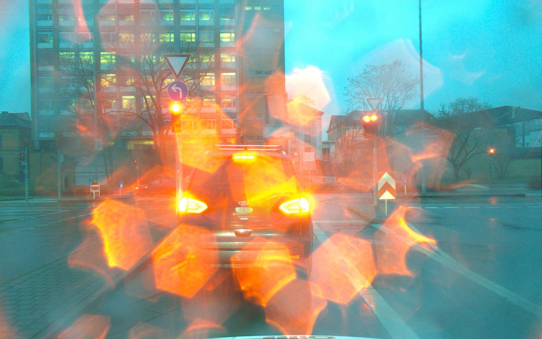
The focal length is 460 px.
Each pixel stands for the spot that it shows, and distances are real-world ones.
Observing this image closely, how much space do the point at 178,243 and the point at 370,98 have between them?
1220cm

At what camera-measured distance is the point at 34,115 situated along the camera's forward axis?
253ft

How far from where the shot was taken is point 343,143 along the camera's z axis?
1344cm

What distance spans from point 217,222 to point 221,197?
0.29 metres

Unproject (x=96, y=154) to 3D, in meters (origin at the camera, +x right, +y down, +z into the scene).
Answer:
(-12.03, -0.80, 30.63)

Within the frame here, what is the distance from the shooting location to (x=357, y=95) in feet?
43.8

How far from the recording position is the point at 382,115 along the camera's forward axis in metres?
16.3

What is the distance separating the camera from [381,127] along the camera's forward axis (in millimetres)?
16387

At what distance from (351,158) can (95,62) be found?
25.2 feet

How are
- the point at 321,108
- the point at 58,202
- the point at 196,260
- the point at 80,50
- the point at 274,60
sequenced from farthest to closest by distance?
1. the point at 58,202
2. the point at 321,108
3. the point at 274,60
4. the point at 80,50
5. the point at 196,260

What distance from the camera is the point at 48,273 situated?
615 cm

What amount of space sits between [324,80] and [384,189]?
5.04 meters

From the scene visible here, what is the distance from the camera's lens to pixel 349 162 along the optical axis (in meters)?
13.4

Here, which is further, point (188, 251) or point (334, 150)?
point (334, 150)

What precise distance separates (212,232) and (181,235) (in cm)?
39

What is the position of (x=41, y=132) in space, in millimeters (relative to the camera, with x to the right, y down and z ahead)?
(-39599, -5567, 77161)

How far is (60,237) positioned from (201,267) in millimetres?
25944

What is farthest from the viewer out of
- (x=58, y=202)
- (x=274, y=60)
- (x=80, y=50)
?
(x=58, y=202)

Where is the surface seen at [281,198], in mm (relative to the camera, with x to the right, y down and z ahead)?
(76, 370, 5548)

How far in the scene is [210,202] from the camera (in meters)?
5.49

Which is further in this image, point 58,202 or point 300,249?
point 58,202

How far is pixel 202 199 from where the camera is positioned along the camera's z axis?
5.53 m
